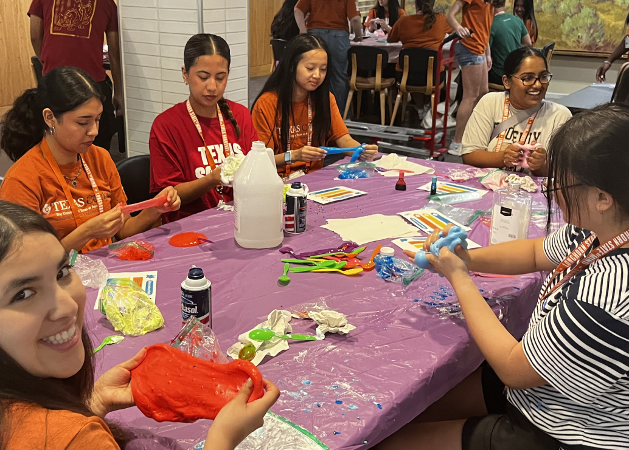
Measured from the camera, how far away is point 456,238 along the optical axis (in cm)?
172

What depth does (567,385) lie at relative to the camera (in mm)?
1412

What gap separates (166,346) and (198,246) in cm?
93

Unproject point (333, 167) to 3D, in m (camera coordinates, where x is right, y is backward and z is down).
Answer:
(0.08, -3.11, -0.27)

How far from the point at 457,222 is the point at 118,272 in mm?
1222

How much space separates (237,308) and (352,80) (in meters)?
5.61

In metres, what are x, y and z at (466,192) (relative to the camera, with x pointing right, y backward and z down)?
(0.62, -2.79, -0.13)

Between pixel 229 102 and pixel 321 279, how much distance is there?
1.29m

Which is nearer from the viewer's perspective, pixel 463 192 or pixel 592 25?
pixel 463 192

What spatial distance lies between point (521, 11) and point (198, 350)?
790cm

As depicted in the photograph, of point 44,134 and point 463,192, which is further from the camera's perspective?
point 463,192

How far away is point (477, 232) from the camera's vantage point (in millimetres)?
2406

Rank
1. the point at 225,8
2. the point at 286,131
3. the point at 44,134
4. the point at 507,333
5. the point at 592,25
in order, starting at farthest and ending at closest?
the point at 592,25, the point at 225,8, the point at 286,131, the point at 44,134, the point at 507,333

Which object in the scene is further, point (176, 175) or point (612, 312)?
point (176, 175)

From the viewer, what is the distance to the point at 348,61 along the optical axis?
691 centimetres

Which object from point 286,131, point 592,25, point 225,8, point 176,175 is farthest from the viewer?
point 592,25

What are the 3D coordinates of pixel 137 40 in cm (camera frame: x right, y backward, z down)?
(-128, -468, -134)

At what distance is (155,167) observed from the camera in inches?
105

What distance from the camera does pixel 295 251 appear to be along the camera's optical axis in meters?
2.13

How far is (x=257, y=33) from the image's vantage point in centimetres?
1095

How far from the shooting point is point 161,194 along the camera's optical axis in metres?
2.22

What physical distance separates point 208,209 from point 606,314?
1.66 metres

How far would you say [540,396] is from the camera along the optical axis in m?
1.51
